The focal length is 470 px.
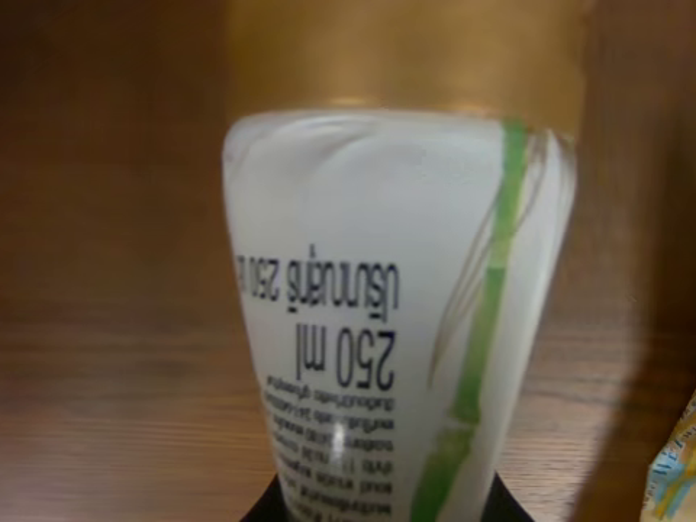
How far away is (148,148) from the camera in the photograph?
19.8 centimetres

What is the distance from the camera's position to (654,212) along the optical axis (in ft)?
0.659

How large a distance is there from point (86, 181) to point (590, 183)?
0.213 m

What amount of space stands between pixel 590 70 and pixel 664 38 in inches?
1.45

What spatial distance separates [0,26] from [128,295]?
0.113m

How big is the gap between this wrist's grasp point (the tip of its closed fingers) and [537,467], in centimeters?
15.6

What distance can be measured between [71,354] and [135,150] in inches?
3.51

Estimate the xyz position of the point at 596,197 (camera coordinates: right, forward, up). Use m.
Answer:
(0.111, 0.200, 0.028)

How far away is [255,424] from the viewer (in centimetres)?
20.9

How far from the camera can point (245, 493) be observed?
8.36 inches

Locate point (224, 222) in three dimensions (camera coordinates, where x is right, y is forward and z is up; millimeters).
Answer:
(-51, 200, 16)

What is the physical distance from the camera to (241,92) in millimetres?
196

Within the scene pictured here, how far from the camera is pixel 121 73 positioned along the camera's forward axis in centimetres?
19.5

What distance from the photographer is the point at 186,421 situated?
20.9 centimetres

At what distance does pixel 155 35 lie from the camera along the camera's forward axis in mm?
194

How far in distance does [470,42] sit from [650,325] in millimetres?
151

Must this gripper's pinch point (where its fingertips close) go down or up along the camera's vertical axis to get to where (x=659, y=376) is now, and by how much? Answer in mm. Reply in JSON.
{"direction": "down", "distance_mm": 20}

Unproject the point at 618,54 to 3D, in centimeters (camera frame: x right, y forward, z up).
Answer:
(11.8, 19.4, 9.0)

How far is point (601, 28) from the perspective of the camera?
193 millimetres

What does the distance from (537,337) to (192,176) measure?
0.164 meters

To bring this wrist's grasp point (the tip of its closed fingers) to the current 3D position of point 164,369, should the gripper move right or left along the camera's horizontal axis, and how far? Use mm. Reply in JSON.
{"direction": "left", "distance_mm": 85}

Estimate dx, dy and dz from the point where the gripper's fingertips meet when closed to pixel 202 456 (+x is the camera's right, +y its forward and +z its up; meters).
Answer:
(-0.071, 0.116, -0.051)
